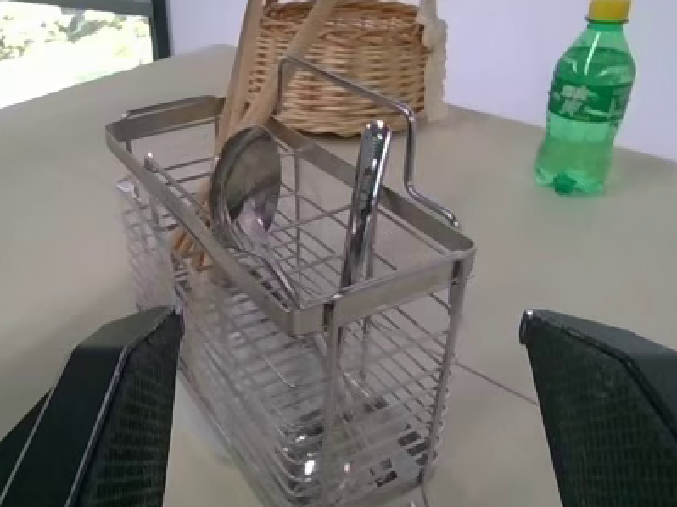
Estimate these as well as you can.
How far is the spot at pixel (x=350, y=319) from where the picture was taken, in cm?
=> Roughly 23.1 centimeters.
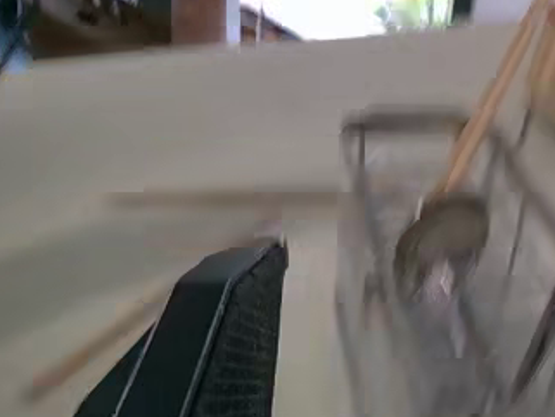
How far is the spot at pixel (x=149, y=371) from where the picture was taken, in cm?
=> Roughly 6.8 centimeters.
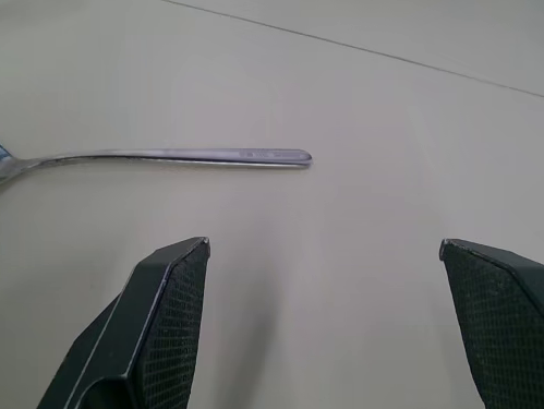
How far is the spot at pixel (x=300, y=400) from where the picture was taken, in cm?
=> Roughly 12.5 centimeters.
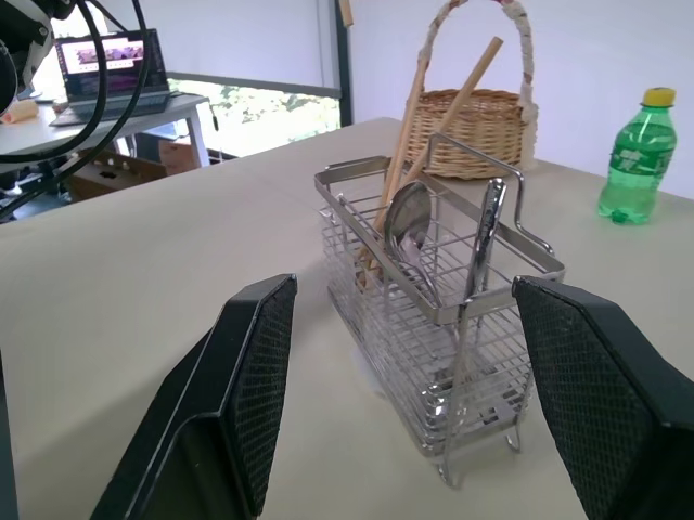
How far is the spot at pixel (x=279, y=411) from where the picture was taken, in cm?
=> Roughly 8.3 centimeters.
